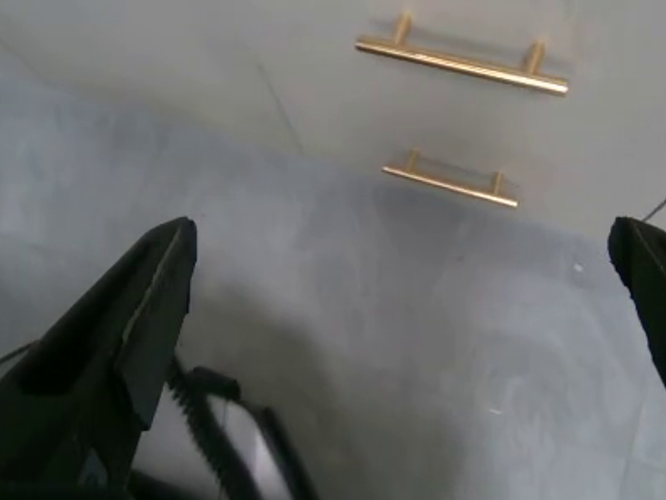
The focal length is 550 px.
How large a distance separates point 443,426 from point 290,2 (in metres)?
0.543

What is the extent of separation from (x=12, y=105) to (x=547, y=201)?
92.0 cm

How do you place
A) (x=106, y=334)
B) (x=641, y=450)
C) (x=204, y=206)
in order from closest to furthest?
(x=106, y=334) → (x=641, y=450) → (x=204, y=206)

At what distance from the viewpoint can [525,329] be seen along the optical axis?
2.402ft

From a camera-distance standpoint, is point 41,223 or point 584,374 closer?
point 584,374

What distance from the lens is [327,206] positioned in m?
0.836

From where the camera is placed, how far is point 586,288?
0.734 metres

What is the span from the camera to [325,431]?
74.5cm

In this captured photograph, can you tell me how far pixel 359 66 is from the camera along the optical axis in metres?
0.469

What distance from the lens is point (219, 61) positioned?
559mm

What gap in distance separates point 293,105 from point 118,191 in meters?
0.444

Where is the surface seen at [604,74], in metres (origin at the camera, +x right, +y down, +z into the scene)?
(0.186, -0.120, 0.365)

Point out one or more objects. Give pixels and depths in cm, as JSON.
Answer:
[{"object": "grey floor", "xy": [31, 162], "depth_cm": 96.0}]

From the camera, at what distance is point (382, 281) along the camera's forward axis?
30.98 inches

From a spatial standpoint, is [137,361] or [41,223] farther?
[41,223]

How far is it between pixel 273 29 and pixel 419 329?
44.9cm

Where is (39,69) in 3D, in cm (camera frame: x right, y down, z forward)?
(-41.2, -25.4, 79.6)

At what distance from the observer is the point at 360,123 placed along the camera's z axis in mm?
574
